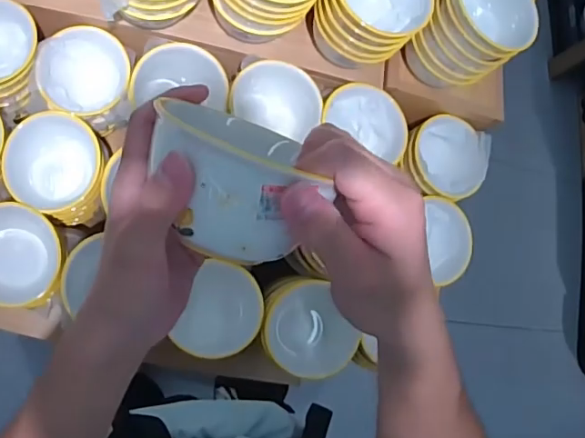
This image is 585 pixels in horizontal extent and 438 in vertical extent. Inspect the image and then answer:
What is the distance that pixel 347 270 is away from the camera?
0.27 m

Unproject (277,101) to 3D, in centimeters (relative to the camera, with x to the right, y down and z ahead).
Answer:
(-1.8, -15.0, 70.0)

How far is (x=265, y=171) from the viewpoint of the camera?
0.26 meters

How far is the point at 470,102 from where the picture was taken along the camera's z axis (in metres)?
0.75

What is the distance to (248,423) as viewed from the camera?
1.747 ft

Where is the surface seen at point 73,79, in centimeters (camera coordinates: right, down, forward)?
(-27.8, -17.5, 65.5)

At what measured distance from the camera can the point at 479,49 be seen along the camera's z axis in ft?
1.94

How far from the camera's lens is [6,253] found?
592 millimetres

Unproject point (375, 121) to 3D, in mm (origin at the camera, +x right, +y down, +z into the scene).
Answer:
(112, -128, 730)

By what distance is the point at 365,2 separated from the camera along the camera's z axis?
0.63m

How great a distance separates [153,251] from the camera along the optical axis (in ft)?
0.90

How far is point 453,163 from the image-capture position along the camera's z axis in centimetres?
78.2
